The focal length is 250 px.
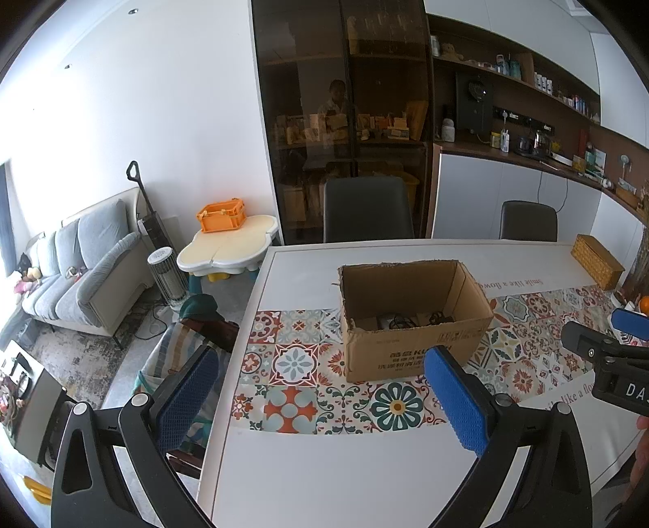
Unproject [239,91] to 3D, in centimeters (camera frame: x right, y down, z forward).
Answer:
(-53.2, -110.7, 125.5)

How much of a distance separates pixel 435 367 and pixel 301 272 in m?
0.610

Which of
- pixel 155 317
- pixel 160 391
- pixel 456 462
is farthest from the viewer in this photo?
pixel 155 317

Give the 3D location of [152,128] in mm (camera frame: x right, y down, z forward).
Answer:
(-1263, -1022, 1325)

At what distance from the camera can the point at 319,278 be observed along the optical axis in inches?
26.32

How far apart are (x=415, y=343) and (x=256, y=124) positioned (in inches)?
61.61

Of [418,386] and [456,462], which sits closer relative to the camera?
[456,462]

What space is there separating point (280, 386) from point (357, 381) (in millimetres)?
139

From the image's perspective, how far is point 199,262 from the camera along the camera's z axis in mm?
1267

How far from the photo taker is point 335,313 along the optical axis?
558 mm

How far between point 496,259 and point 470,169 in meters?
0.609

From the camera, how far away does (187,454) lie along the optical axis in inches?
12.35

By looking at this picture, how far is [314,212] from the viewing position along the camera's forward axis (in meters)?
1.485

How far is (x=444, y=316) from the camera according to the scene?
1.617 feet

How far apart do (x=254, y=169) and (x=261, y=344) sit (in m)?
1.367

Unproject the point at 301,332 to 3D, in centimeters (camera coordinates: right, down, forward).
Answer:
(-5.0, 14.5, 52.0)

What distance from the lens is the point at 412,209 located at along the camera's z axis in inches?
55.08

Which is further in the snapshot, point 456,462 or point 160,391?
point 456,462

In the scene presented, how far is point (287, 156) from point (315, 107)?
307 mm

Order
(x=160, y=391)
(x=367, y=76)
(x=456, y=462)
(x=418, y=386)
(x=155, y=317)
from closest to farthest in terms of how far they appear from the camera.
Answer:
(x=160, y=391), (x=456, y=462), (x=418, y=386), (x=367, y=76), (x=155, y=317)

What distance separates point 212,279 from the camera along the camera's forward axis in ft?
4.634

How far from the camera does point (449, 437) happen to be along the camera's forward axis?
29.5 centimetres

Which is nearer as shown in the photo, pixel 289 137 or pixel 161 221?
pixel 289 137
